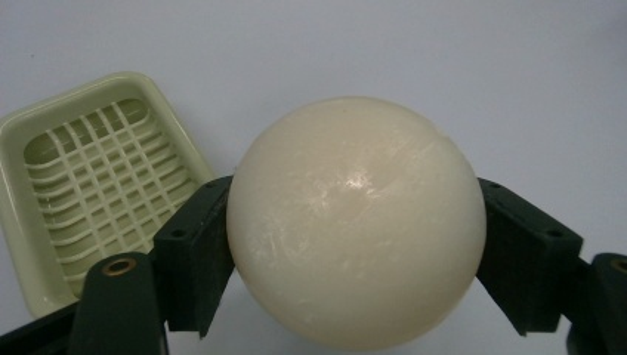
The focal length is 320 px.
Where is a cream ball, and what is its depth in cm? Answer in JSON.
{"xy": [355, 212], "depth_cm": 6.8}
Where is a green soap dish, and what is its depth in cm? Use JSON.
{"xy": [102, 166], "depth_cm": 16.8}
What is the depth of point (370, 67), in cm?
23.5
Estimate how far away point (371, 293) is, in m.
0.06
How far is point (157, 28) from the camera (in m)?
0.25
